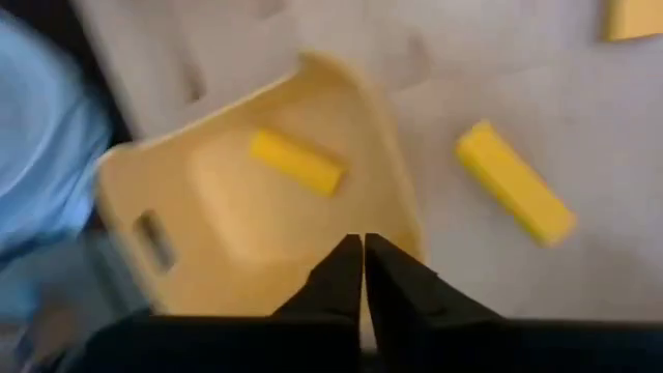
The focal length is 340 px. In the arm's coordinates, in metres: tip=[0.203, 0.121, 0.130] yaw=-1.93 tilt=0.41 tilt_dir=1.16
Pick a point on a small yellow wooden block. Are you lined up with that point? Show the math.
Small yellow wooden block: pixel (636, 21)
Going straight down, the gripper lands at: (429, 155)
Gap right in the picture ≈ 0.089 m
Gap up in the picture ≈ 0.077 m
Picture right, in the arm's axes = (cos(yaw), sin(yaw)) = (cos(-1.93), sin(-1.93)) = (-0.352, -0.936)
Picture up, in the arm's axes = (-sin(yaw), cos(yaw)) = (0.936, -0.352)
Move = gap right × picture right + gap up × picture up = 0.089 × (-0.352, -0.936) + 0.077 × (0.936, -0.352) = (0.041, -0.110) m
New position = tip + move = (0.203, 0.121) + (0.041, -0.110) = (0.244, 0.011) m
Length of the move = √(0.041² + (-0.110)²) = 0.117 m
Lined up (within 0.02 m)? 0.117 ≥ 0.02, so no
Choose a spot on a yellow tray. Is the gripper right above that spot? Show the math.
Yellow tray: pixel (226, 229)
Going straight down, the gripper lands at: (429, 155)
Gap right in the picture ≈ -0.169 m
Gap up in the picture ≈ -0.082 m
Picture right, in the arm's axes = (cos(yaw), sin(yaw)) = (cos(-1.93), sin(-1.93)) = (-0.352, -0.936)
Picture up, in the arm's axes = (-sin(yaw), cos(yaw)) = (0.936, -0.352)
Move = gap right × picture right + gap up × picture up = -0.169 × (-0.352, -0.936) + (-0.082) × (0.936, -0.352) = (-0.017, 0.187) m
New position = tip + move = (0.203, 0.121) + (-0.017, 0.187) = (0.186, 0.308) m
Length of the move = √((-0.017)² + 0.187²) = 0.188 m
Lined up (within 0.02 m)? 0.188 ≥ 0.02, so no
